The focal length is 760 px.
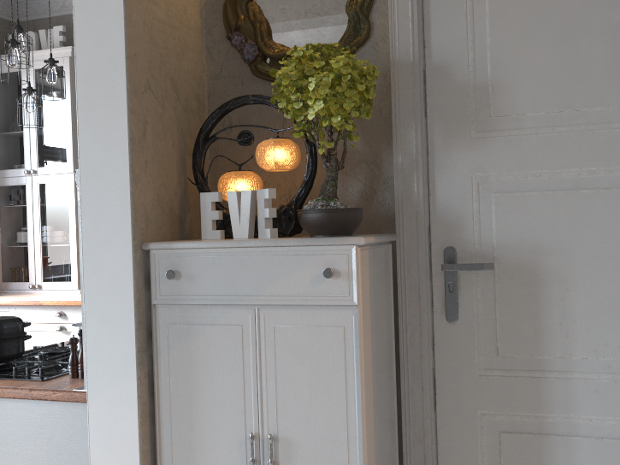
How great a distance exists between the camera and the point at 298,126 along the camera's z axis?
225cm

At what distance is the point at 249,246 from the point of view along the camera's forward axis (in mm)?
2059

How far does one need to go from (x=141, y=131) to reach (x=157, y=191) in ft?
0.61

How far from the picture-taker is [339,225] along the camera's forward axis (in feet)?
6.89

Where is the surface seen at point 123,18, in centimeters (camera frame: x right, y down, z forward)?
(-53, -60, 214)

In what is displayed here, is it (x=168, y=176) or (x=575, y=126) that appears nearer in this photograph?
(x=575, y=126)

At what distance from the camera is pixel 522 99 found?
219cm

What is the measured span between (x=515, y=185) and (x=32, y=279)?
4746 millimetres

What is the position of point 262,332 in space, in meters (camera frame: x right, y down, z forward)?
(-0.13, 0.27, 2.06)

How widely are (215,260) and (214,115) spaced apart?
0.51 metres

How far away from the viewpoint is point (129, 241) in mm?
2149

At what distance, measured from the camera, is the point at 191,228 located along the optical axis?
8.06 ft

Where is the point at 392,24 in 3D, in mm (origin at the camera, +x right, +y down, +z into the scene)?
(248, -629, 2283)

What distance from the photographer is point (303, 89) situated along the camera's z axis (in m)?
2.10

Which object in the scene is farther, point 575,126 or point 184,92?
point 184,92

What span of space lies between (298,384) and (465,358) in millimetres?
550

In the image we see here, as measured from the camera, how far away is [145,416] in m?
2.18

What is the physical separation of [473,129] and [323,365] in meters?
0.83

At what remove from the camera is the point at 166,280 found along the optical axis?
2.16 m

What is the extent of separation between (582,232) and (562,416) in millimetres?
533
